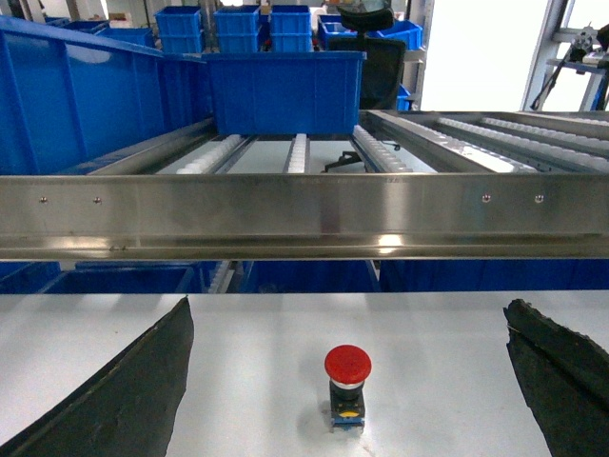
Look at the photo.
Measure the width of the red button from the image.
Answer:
about 3.7 centimeters
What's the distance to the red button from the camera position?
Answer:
about 31.2 centimeters
